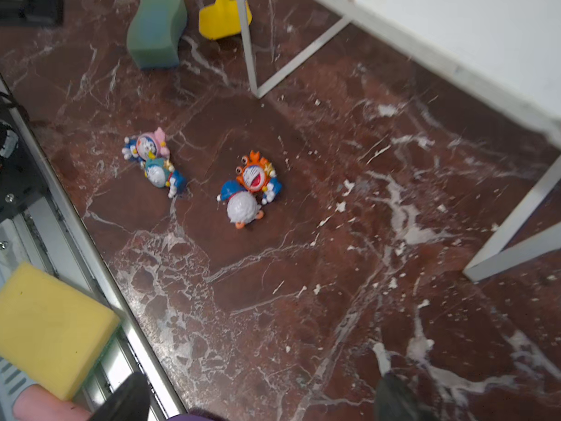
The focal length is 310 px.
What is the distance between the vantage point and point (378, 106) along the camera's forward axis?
0.363 metres

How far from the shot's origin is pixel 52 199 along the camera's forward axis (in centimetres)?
34.5

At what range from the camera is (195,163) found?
34.9 cm

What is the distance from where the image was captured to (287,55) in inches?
15.81

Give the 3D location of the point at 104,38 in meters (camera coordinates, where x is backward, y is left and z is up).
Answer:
(-0.438, 0.261, 0.237)

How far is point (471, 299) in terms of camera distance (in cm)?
28.2

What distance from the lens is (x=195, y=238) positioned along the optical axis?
315 mm

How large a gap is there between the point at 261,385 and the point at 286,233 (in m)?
0.129

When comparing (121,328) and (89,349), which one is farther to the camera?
(121,328)

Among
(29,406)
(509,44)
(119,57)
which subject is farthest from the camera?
(119,57)

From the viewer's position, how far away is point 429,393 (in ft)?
0.844

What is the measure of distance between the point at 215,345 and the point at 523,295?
0.269 meters

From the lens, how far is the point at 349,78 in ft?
1.249

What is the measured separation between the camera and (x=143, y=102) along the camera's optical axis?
0.389 m

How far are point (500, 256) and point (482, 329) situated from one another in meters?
0.071

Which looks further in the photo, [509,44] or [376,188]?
[376,188]

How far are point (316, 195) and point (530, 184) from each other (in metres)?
0.203

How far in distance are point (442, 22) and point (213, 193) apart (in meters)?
0.238

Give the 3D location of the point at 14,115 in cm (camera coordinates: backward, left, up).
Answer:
(-39.1, 35.8, 12.0)

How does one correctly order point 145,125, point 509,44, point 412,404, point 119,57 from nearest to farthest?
1. point 412,404
2. point 509,44
3. point 145,125
4. point 119,57

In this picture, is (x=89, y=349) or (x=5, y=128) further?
(x=5, y=128)

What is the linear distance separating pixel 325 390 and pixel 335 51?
1.169 feet

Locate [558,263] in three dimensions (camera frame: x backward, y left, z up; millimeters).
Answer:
(-291, -240, -43)
